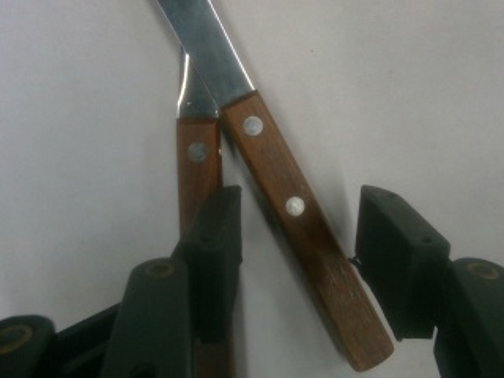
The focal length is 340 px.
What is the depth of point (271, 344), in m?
0.12
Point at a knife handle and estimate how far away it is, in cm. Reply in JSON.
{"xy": [361, 333], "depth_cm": 11.3}
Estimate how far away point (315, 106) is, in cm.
11.6
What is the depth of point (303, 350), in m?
0.12
